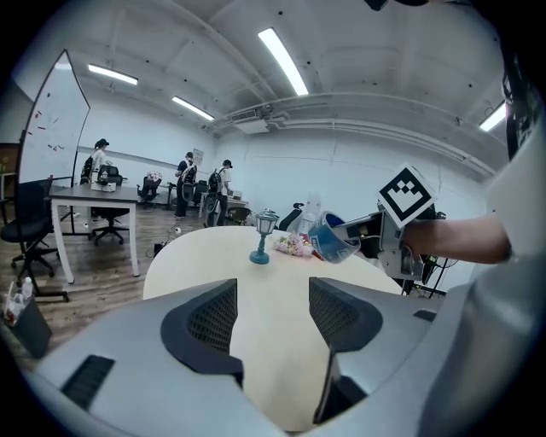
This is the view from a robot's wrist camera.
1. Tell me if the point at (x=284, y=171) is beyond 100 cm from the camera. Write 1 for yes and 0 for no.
1
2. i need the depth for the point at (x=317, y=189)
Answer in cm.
288.9 cm
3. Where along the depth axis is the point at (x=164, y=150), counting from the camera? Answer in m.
3.120 m
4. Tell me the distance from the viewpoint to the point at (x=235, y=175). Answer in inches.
167.1 in
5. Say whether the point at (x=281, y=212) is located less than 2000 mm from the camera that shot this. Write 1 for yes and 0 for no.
0
